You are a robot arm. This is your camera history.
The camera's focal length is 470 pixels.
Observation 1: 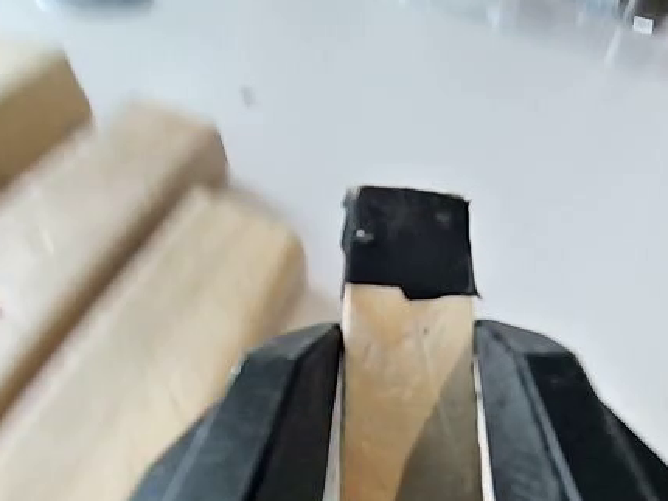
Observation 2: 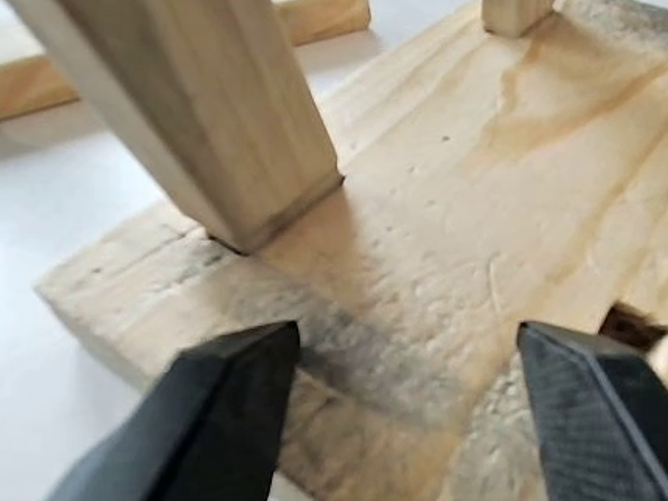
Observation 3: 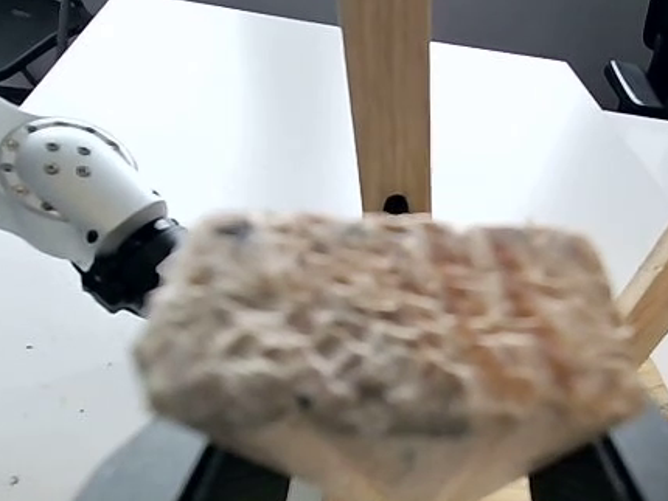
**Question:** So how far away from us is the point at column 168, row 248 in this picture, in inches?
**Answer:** approximately 10.1 inches

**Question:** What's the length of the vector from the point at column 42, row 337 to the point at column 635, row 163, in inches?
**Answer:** approximately 24.2 inches

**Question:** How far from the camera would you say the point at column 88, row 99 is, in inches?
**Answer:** approximately 21.2 inches

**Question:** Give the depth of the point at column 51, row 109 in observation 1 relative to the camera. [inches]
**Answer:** approximately 7.6 inches

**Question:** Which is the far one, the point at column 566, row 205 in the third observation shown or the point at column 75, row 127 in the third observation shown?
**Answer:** the point at column 566, row 205 in the third observation shown

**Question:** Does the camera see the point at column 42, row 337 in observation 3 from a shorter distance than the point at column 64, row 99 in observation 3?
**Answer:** yes

